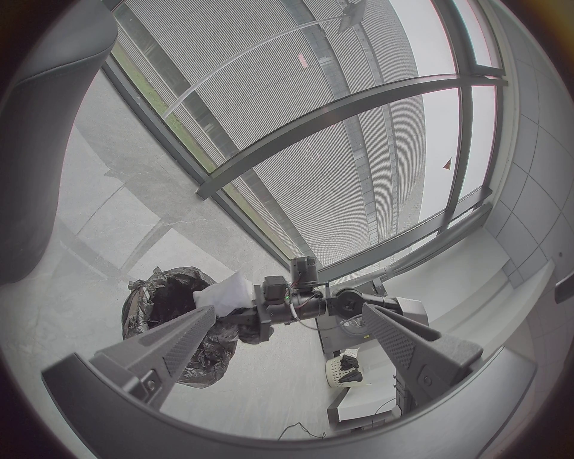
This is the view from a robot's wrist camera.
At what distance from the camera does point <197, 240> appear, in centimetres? about 60.6 centimetres
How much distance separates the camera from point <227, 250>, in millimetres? about 755 millimetres
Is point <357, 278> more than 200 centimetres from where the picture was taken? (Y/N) N
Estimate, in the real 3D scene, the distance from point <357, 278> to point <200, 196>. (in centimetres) about 168.0 centimetres
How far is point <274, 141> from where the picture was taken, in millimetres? about 615 millimetres
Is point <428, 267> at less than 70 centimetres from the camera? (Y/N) N
